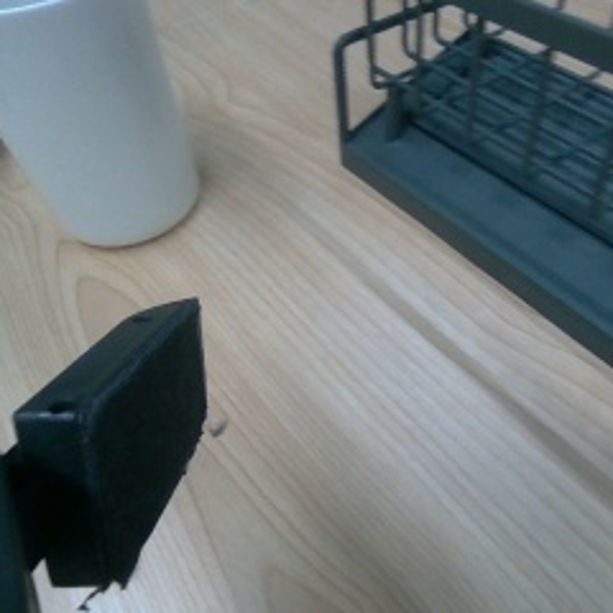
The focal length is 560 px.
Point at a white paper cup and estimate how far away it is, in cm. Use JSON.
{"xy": [57, 62], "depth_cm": 17.7}
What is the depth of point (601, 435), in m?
0.18
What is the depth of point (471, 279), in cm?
22.4
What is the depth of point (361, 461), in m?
0.18
